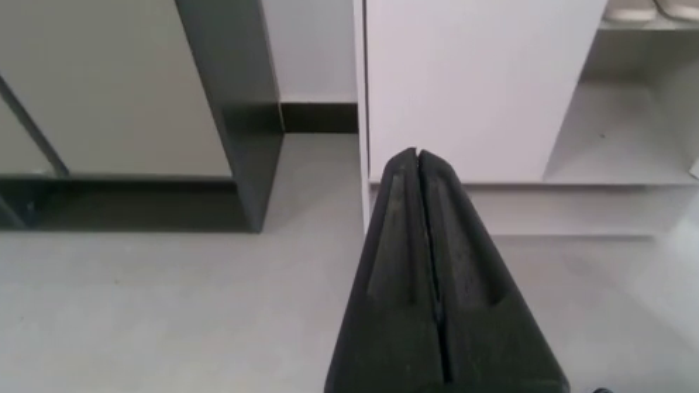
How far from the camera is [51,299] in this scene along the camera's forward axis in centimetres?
72.6

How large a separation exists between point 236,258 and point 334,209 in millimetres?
181

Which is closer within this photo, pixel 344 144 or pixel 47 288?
pixel 47 288

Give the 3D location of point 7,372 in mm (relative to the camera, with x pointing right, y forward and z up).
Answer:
(-458, 658, -237)

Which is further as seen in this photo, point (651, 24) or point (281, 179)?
point (281, 179)

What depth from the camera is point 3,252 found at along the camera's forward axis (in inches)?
30.85

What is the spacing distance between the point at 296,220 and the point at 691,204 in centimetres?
61.0

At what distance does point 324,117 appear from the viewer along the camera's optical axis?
909 mm

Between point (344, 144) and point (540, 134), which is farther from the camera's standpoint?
point (344, 144)

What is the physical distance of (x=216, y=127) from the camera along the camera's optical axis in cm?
59.6

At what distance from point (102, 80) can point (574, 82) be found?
21.32 inches

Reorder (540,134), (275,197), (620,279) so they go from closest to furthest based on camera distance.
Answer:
1. (540,134)
2. (620,279)
3. (275,197)

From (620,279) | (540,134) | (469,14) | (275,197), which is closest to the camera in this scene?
(469,14)

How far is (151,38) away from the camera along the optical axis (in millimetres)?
504

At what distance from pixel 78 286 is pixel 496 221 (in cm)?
65.9

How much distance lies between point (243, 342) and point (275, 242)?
0.557ft

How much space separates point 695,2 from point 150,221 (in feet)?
2.691

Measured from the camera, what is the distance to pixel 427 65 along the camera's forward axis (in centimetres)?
50.6

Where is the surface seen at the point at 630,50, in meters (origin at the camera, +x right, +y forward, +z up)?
(0.481, 0.759, 0.251)

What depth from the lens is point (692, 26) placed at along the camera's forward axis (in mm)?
518

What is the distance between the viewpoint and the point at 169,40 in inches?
19.83

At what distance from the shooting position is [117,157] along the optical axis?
0.648 metres

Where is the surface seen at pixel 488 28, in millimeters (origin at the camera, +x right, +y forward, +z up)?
(143, 467, 173)
